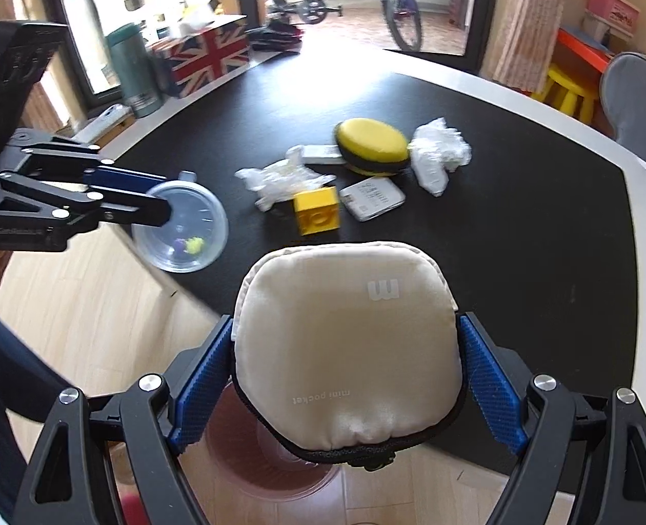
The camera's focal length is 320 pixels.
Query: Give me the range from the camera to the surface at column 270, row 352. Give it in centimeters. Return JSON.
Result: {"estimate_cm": 10.2}
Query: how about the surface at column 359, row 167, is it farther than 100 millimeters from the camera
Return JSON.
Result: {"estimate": true}
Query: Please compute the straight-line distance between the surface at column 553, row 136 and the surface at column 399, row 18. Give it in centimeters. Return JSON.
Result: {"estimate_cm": 142.4}
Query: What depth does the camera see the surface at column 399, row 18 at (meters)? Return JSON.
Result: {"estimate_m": 1.249}
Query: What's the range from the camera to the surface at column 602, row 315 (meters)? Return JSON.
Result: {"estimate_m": 0.195}
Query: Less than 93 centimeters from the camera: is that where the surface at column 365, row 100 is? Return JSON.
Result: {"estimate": true}
